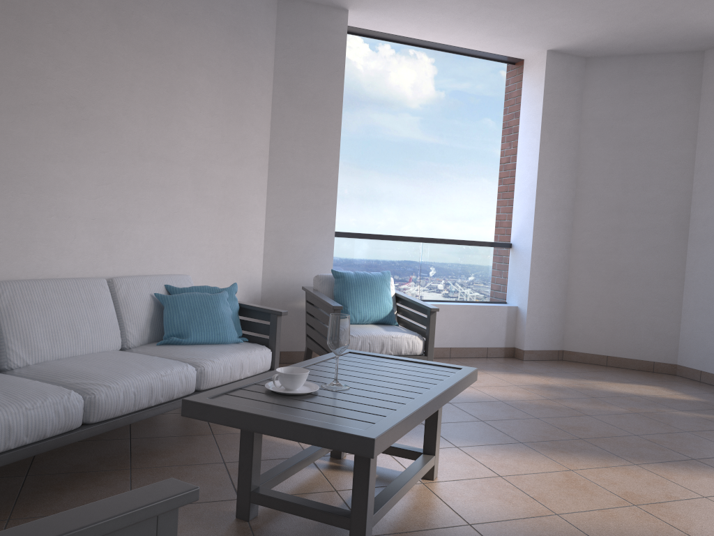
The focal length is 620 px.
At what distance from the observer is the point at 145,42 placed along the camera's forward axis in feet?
11.9

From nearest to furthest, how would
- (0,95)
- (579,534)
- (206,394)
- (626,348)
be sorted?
(206,394)
(579,534)
(0,95)
(626,348)

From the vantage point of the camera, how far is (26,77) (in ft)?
9.69

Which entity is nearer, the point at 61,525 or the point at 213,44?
the point at 61,525

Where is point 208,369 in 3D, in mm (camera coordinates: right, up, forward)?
(-743, -506, 3085)

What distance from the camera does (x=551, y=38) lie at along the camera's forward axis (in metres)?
5.41

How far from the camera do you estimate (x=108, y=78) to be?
3.39m

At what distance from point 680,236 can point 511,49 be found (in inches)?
90.5

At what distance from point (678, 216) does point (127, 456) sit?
499 cm

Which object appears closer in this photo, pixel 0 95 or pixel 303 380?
pixel 303 380

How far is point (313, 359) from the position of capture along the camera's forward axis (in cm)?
290

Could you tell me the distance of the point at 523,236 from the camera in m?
5.93

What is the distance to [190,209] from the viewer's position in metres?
4.09

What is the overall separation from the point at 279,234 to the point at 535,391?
2306mm

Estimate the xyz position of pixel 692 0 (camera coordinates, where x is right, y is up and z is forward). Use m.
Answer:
(2.40, 1.91, 4.42)

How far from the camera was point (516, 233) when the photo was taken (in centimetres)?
604

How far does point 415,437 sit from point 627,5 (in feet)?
11.7

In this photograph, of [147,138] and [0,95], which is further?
[147,138]

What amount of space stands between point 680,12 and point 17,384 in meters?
4.97

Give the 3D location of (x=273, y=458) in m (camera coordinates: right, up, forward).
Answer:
(-0.39, -0.89, 2.89)

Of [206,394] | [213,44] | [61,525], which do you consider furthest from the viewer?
[213,44]

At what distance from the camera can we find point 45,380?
100 inches

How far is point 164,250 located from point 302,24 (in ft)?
7.30
